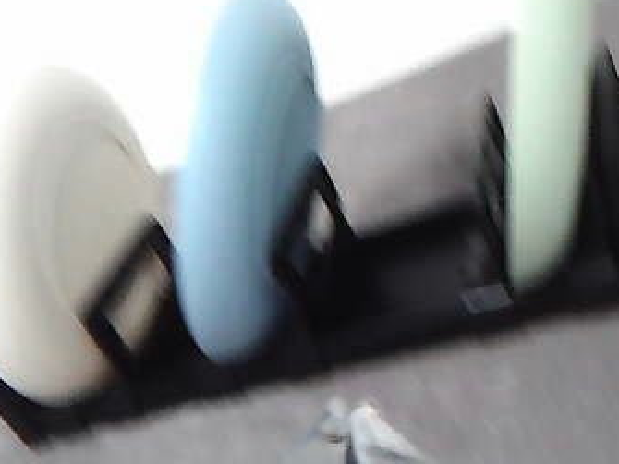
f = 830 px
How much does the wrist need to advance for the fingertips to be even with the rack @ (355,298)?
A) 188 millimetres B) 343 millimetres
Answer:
B) 343 millimetres
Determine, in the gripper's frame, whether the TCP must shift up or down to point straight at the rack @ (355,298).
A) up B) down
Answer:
B) down
